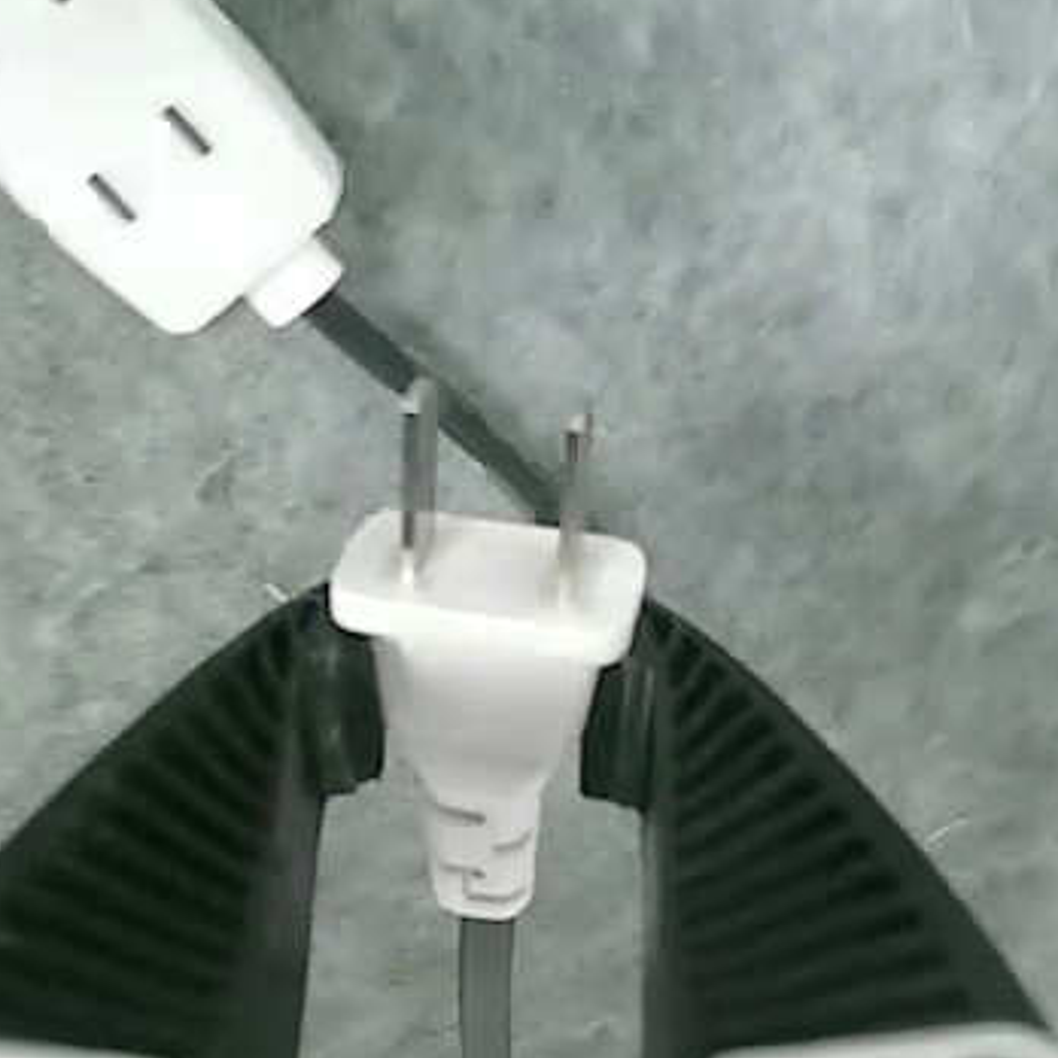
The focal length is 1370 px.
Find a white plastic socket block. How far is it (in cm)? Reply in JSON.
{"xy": [53, 34], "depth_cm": 15.5}
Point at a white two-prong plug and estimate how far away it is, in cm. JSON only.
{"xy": [497, 618], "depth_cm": 11.7}
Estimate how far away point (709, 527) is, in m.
0.205
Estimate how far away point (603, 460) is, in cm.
19.9
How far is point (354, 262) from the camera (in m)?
0.185
